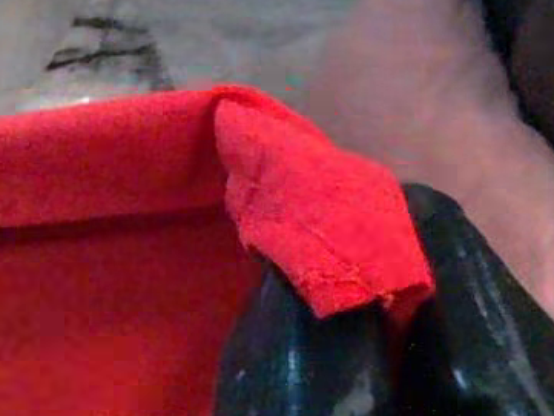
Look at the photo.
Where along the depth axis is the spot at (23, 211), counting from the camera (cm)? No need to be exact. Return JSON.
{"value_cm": 11}
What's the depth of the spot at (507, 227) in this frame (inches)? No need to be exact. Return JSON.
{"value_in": 15}
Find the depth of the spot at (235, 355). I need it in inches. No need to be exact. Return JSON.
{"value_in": 2}
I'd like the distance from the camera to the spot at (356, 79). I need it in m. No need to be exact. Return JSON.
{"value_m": 0.50}
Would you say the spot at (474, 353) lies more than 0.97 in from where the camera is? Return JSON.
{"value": true}
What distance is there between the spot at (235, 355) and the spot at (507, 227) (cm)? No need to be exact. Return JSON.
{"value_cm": 37}
